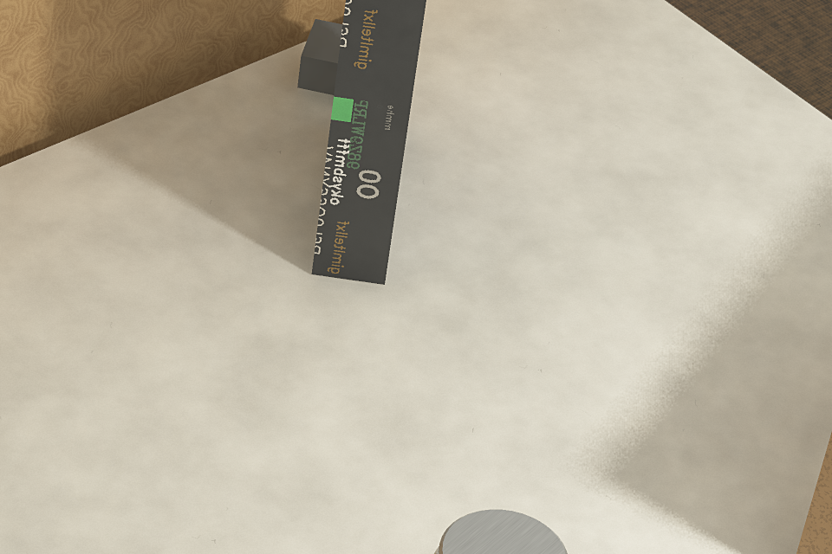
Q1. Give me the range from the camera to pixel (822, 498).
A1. about 1.9m

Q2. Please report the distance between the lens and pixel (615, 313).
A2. about 2.1m

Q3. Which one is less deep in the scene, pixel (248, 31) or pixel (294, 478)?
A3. pixel (294, 478)

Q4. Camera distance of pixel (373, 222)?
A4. about 2.0m

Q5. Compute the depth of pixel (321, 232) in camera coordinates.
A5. about 2.1m

